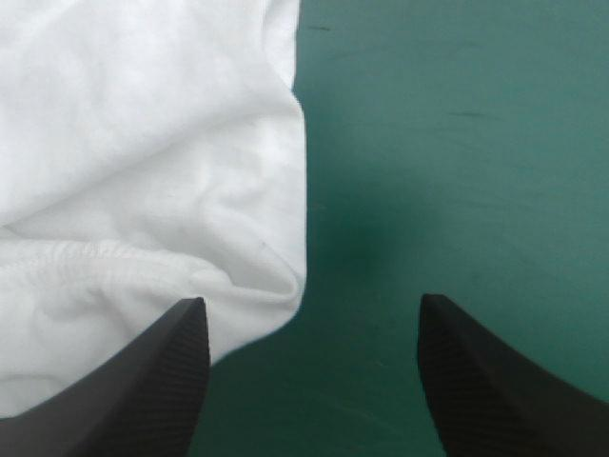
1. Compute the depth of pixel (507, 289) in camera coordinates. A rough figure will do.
16 cm
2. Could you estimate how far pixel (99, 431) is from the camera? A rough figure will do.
7 cm
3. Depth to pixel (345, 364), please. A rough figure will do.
16 cm
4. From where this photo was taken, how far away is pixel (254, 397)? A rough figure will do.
17 cm
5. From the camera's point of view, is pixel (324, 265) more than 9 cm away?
yes
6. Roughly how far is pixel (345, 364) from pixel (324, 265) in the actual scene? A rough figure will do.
4 cm
